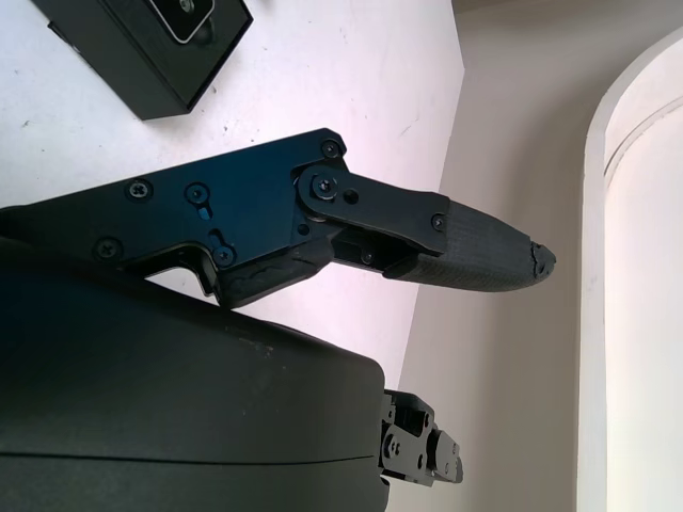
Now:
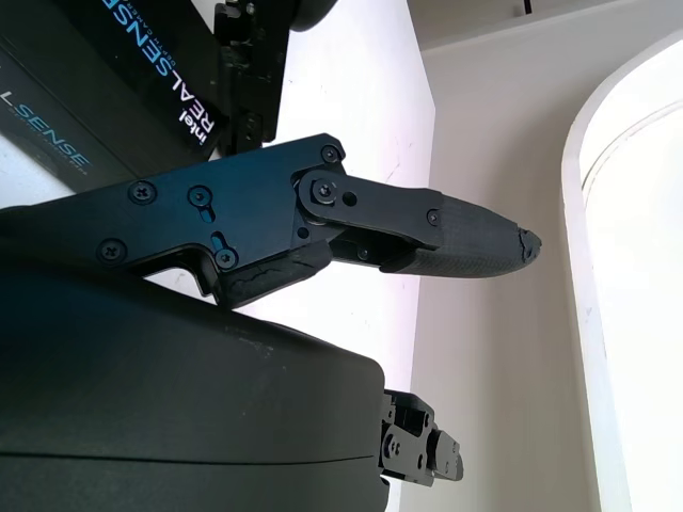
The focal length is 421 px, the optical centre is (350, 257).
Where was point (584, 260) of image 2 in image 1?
[593, 232]
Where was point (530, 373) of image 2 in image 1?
[528, 339]
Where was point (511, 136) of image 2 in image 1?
[541, 106]
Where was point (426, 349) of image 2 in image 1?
[430, 307]
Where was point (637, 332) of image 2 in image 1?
[641, 309]
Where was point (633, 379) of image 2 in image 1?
[629, 353]
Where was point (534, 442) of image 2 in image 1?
[522, 402]
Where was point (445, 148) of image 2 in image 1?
[472, 115]
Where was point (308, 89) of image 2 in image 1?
[327, 33]
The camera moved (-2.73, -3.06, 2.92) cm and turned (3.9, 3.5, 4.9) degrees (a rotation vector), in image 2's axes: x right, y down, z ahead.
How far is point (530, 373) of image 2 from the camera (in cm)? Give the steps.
Match in image 1: (528, 339)
Lens distortion: small
Corrected for the turn = (528, 339) rotated by (-3.9, -3.5, -4.9) degrees = (508, 352)
Shift in x = 508 − 530 = -22 px
Pixels from centre = 508 − 350 = 158 px
Depth = (focal length × move right − pixels from centre × move ahead) ÷ shift = (421 × (-2.73) − 158 × 2.92) ÷ (-22) = (-1149.33 − 461.36) ÷ (-22) = -1610.69 ÷ (-22) = 73.2 cm
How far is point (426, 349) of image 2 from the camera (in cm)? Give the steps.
Match in image 1: (430, 307)
Lens distortion: small
Corrected for the turn = (430, 307) rotated by (-3.9, -3.5, -4.9) degrees = (409, 330)
Shift in y = 330 − 349 = -19 px
Pixels from centre = 330 − 257 = 73 px
Depth = (focal length × move down − pixels from centre × move ahead) ÷ shift = (421 × (-3.06) − 73 × 2.92) ÷ (-19) = (-1288.26 − 213.16) ÷ (-19) = -1501.42 ÷ (-19) = 79.0 cm
